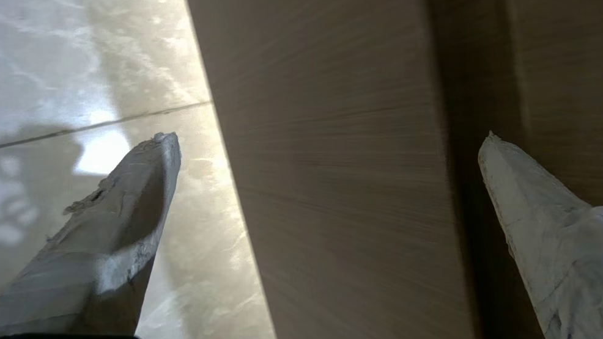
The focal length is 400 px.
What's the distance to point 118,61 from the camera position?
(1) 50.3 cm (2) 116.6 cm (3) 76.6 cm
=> 1
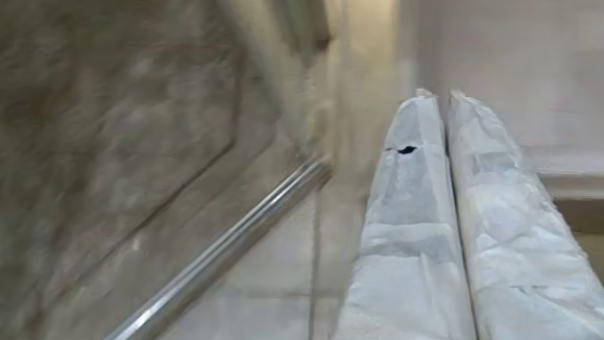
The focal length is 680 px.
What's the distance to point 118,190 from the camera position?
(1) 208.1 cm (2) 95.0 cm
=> 2
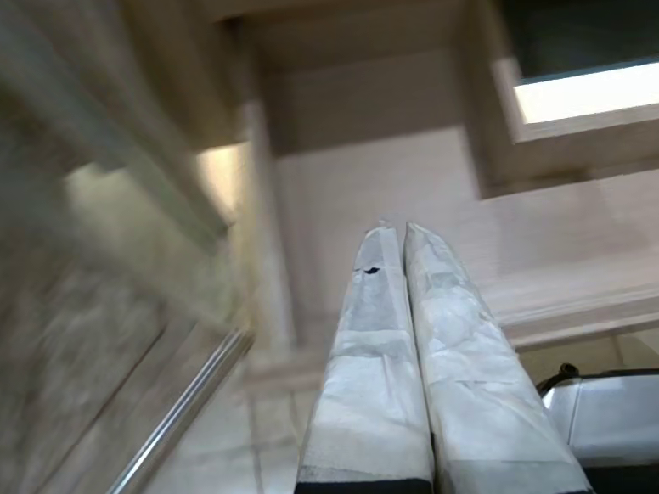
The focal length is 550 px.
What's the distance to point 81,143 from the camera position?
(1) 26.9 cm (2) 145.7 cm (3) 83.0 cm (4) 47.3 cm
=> 4
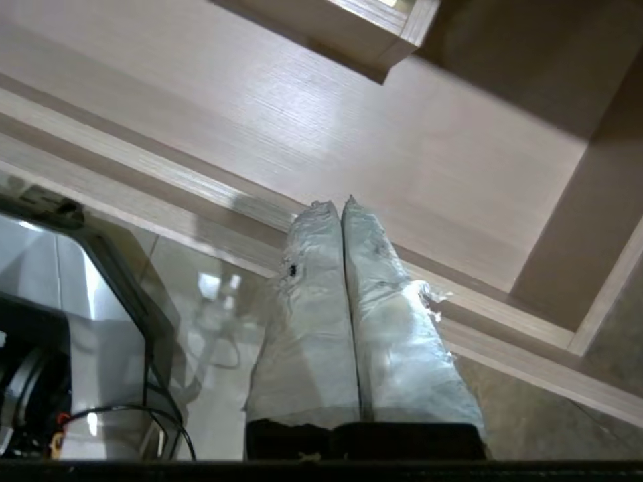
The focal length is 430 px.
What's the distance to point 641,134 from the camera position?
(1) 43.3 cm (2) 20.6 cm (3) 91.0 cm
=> 1
